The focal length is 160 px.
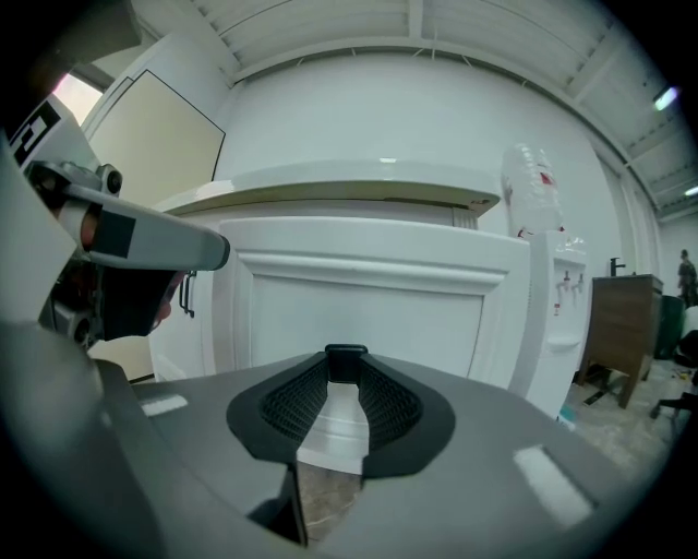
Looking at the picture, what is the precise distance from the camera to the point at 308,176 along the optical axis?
24.6 centimetres

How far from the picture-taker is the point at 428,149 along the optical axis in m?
0.693

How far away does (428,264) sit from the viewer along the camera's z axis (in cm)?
12.1

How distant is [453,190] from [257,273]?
0.945ft

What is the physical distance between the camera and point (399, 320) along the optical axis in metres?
0.130

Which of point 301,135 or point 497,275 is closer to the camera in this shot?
point 497,275

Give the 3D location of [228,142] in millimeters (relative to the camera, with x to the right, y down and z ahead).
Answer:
(-1008, -1122, 962)

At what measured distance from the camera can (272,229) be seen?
0.442ft

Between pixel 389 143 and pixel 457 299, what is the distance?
959 millimetres

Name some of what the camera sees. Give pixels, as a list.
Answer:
- white dispenser [562,294]
- plastic bottle [531,197]

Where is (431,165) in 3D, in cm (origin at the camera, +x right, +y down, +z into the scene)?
(12.7, -17.2, 21.1)

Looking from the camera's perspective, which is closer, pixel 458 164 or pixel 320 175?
pixel 320 175

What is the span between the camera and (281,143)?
849 millimetres

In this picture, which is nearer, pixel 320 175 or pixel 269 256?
pixel 269 256

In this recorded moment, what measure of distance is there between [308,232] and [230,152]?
152.7cm

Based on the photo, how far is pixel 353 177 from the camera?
0.232 meters

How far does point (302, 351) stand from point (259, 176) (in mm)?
317

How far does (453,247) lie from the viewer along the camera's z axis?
11.8 cm
